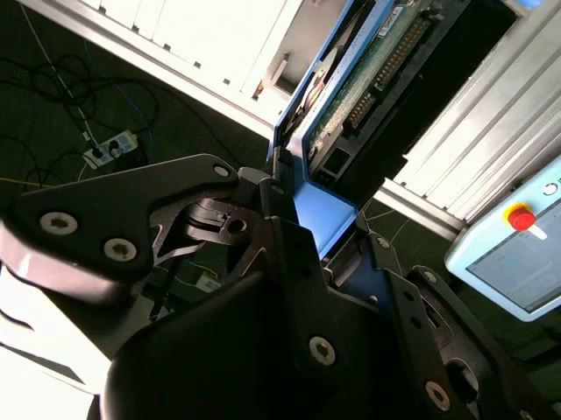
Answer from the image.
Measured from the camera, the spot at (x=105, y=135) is 134.3 centimetres away.
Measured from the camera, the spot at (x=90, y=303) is 6.6 centimetres away.
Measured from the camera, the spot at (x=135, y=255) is 7.0 centimetres away.
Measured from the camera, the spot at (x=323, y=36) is 39.2 centimetres away.
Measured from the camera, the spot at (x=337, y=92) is 14.8 centimetres away.
